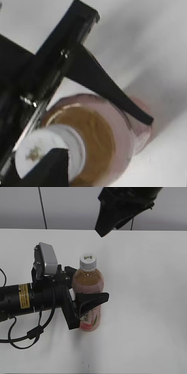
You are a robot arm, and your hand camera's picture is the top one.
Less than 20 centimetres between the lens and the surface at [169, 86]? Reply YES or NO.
NO
